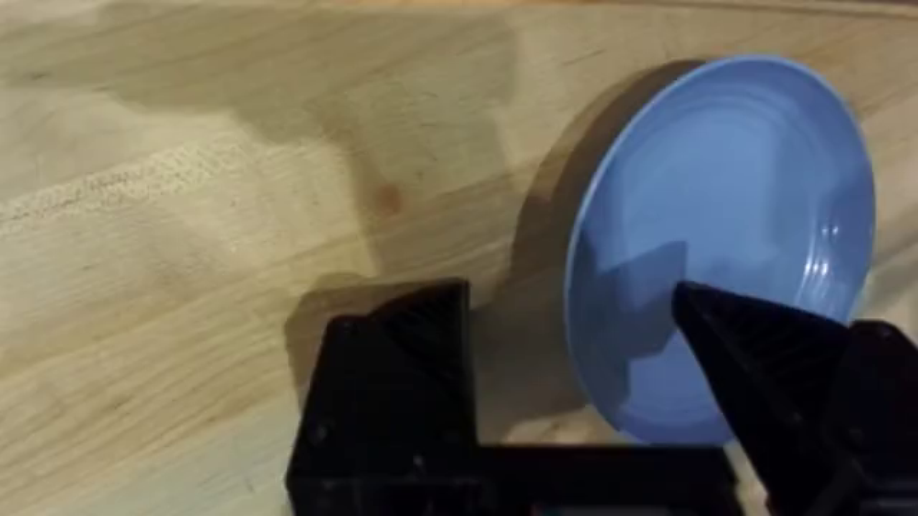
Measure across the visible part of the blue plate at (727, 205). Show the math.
Physical size ≈ 17.1 cm
Edge pixels: (580, 381), (847, 108)
Size in pixels = √((847 − 580)² + (381 − 108)²) = 382 px
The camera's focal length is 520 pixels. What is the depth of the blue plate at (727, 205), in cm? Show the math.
Distance from the camera = focal length × physical size ÷ size in pixels = 520 × 17.1 ÷ 382 = 23.3 cm
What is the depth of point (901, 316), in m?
0.32
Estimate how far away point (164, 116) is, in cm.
16.3
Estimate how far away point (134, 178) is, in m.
0.16
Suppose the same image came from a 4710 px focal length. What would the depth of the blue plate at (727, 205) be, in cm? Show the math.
Distance from the camera = focal length × physical size ÷ size in pixels = 4710 × 17.1 ÷ 382 = 210.8 cm
